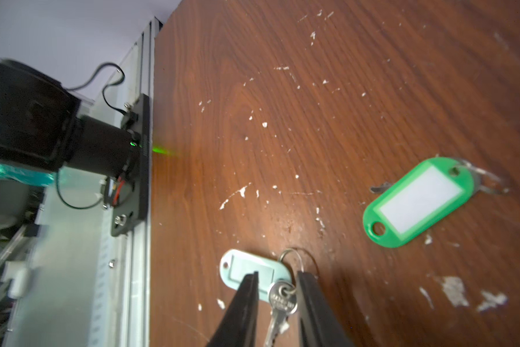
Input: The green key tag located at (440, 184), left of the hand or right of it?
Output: right
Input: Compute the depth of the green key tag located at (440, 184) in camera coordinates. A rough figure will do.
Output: 0.08 metres
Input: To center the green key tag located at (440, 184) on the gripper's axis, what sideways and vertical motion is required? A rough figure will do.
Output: right by 0.07 metres, up by 0.05 metres
